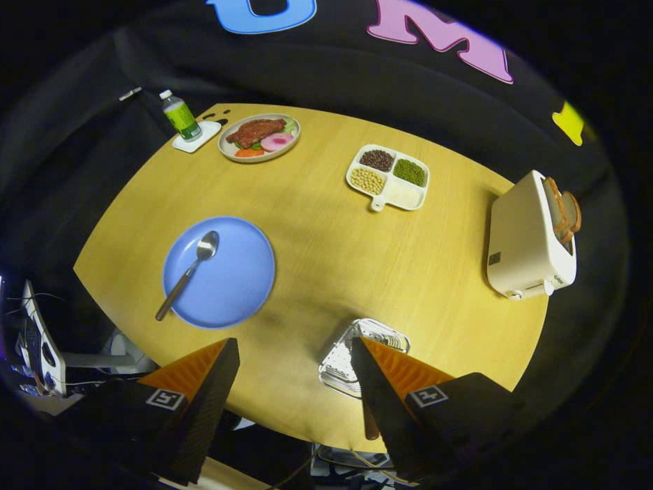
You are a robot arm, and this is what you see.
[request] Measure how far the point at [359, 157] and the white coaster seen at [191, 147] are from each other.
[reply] approximately 43 cm
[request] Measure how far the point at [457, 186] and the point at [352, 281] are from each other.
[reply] approximately 36 cm
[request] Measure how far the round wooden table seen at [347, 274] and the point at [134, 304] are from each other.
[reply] approximately 40 cm
